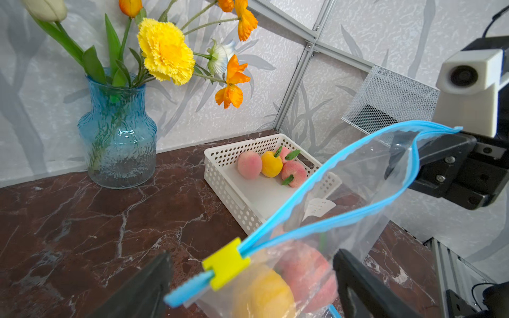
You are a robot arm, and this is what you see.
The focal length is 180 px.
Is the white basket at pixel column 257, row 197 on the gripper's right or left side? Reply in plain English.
In this image, the white basket at pixel column 257, row 197 sits on the gripper's right.
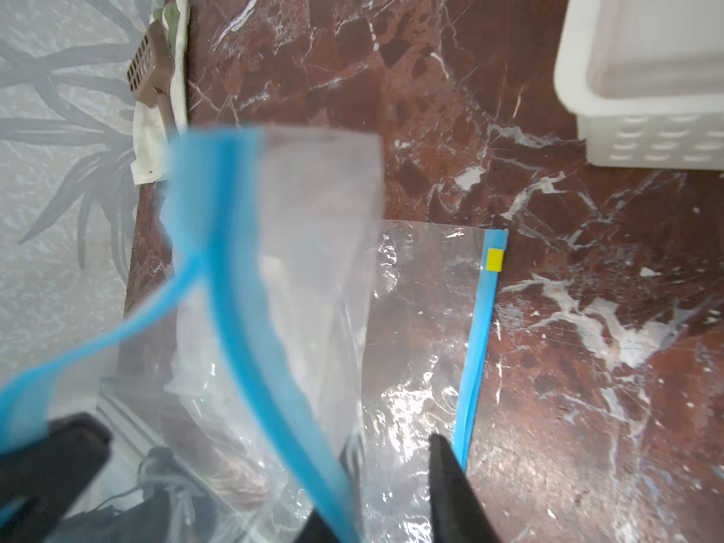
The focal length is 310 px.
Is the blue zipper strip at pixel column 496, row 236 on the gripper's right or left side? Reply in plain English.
In this image, the blue zipper strip at pixel column 496, row 236 sits on the gripper's right.
